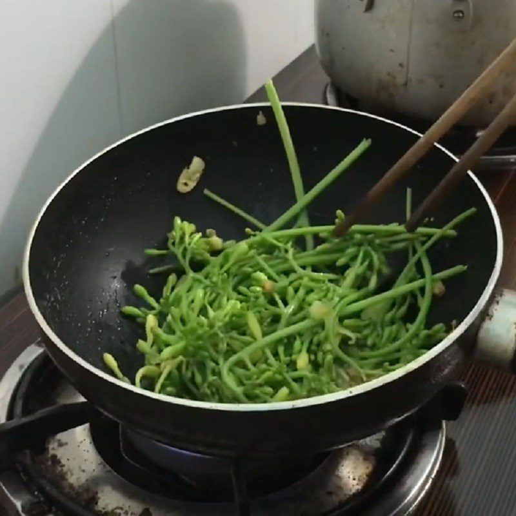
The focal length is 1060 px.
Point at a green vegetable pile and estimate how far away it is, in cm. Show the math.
Location: (287, 304)
Edges: (104, 355), (465, 267)
Size in pixels = √((465 − 104)² + (355 − 267)²) = 372 px
Real size ≈ 20.8 cm
Distance = focal length × real size / size in pixels = 1060 × 20.8 / 372 = 59.3 cm
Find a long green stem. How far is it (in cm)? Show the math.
Location: (314, 323)
Edges: (221, 369), (461, 265)
Size in pixels = √((461 − 221)² + (369 − 265)²) = 262 px
Real size ≈ 14.0 cm
Distance = focal length × real size / size in pixels = 1060 × 14.0 / 262 = 56.6 cm
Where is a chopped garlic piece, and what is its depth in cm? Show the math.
Location: (190, 175)
Edges: (180, 192), (201, 159)
Size in pixels = √((201 − 180)² + (192 − 159)²) = 39 px
Real size ≈ 2.5 cm
Distance = focal length × real size / size in pixels = 1060 × 2.5 / 39 = 67.9 cm
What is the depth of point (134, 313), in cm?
61.6
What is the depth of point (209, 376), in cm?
54.9
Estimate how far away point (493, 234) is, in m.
0.57
